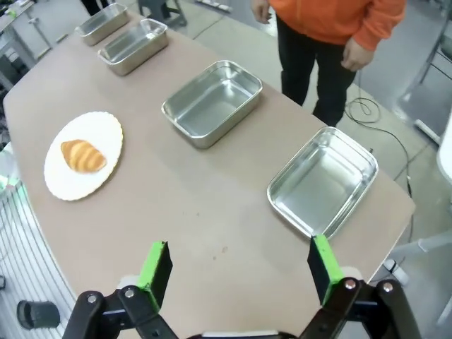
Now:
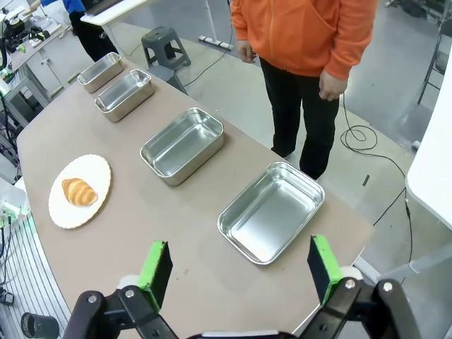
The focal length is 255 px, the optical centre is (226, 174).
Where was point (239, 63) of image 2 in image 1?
[240, 26]
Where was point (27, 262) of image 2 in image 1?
[19, 239]
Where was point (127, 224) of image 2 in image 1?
[146, 193]
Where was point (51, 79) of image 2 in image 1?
[38, 40]
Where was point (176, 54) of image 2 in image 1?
[172, 14]
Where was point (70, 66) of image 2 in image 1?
[59, 26]
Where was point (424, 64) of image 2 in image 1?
[426, 46]
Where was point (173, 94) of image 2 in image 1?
[192, 47]
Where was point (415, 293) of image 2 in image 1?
[414, 270]
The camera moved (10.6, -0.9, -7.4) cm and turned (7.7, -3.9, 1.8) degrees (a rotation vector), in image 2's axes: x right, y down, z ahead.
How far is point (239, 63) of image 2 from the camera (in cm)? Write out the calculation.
Match in image 1: (240, 26)
Lens distortion: too large to triangulate
Depth by eye: about 217.4 cm
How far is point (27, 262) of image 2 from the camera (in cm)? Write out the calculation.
Match in image 1: (19, 239)
Lens distortion: too large to triangulate
Depth by eye: about 69.1 cm
